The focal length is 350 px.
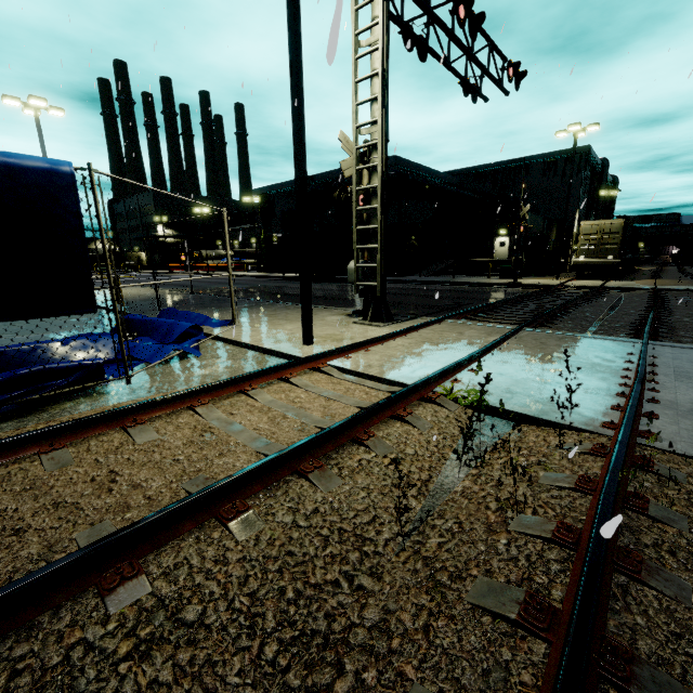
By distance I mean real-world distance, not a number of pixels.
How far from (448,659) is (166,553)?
67.2 inches

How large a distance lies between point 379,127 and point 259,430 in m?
7.52

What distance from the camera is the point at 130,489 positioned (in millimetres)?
2822

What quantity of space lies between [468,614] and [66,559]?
7.14ft

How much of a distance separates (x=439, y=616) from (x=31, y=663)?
1.93m

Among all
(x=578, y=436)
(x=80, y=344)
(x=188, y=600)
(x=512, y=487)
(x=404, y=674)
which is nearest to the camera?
(x=404, y=674)

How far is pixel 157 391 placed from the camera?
5305mm

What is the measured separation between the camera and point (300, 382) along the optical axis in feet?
17.3

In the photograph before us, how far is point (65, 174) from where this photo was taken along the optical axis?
175 inches

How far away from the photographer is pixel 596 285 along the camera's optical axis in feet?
68.3

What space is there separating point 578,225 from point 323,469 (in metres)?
64.1

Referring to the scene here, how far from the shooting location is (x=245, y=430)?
3830 mm

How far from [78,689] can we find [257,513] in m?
1.15

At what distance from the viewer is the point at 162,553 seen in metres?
2.17

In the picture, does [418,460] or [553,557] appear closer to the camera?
[553,557]

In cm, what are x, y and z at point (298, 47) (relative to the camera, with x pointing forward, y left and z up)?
(607, 84, 525)

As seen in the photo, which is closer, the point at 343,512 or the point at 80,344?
the point at 343,512

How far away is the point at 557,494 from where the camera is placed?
271 cm

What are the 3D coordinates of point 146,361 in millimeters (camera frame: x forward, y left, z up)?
(6418, 3700, -271)

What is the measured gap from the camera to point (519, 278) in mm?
27047

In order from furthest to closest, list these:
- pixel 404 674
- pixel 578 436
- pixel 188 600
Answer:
1. pixel 578 436
2. pixel 188 600
3. pixel 404 674

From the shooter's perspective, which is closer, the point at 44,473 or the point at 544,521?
the point at 544,521

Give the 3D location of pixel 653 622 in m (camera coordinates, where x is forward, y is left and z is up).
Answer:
(1.73, -1.53, -1.37)
